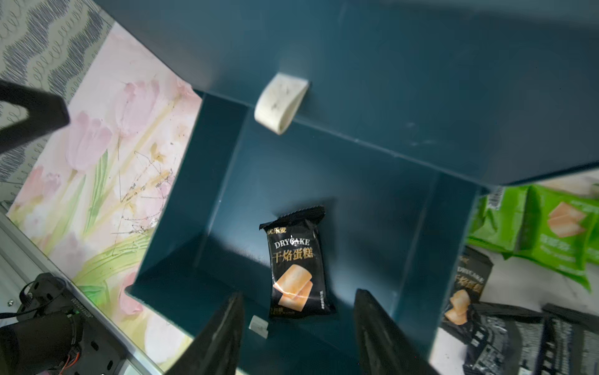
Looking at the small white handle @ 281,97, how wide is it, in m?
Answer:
0.014 m
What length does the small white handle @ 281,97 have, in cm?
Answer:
2.2 cm
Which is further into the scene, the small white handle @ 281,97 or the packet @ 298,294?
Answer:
The packet
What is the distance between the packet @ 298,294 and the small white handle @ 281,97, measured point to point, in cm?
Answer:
13.7 cm
